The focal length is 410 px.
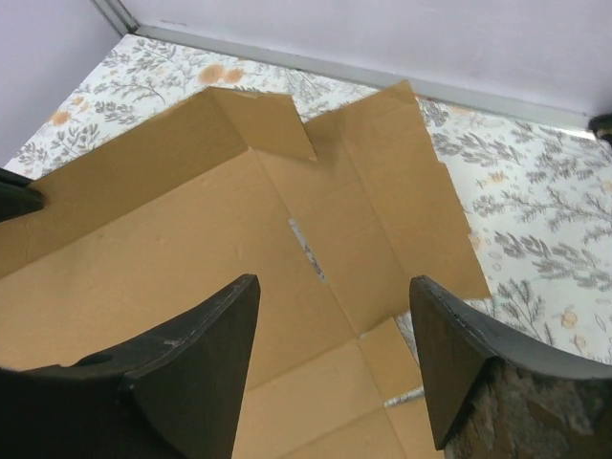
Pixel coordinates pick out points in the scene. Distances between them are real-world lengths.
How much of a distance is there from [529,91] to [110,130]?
55.5 cm

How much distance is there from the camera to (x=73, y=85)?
0.733 meters

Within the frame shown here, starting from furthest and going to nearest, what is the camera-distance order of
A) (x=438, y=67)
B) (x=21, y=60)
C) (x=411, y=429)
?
(x=21, y=60), (x=438, y=67), (x=411, y=429)

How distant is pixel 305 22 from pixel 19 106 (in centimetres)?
48.1

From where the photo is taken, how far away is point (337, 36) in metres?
0.518

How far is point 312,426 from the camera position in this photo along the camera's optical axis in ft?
1.120

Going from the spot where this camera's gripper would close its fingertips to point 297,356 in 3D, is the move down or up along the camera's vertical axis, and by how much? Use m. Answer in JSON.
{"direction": "down", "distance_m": 0.089}

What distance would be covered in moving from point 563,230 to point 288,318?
0.838 feet

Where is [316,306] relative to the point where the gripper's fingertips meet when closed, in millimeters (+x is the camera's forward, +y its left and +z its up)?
(193, 1, -44)

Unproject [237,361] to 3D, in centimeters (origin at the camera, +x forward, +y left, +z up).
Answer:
(11.9, 1.9, -3.8)

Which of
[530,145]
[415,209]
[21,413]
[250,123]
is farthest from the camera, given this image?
[530,145]

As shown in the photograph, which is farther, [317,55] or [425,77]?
[317,55]

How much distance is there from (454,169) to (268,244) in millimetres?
216

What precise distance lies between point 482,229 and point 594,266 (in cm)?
9.6

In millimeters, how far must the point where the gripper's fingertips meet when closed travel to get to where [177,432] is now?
82

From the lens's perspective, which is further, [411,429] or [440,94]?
[440,94]

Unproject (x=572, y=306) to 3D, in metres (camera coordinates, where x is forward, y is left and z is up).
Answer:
(0.322, -0.219, -0.063)

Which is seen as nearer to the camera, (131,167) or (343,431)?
(131,167)

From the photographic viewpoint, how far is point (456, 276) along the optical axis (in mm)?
315

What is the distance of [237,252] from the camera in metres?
0.324

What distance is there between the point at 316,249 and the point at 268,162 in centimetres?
7.6

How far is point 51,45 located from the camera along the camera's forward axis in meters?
0.690

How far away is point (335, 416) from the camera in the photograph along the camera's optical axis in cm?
33.9

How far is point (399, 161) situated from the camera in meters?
0.282

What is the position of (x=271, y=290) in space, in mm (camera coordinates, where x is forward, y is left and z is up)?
(334, 27, -49)

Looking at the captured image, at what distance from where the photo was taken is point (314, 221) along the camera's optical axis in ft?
1.033

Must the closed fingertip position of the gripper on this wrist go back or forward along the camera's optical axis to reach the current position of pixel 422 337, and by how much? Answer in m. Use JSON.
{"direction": "back", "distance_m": 0.024}
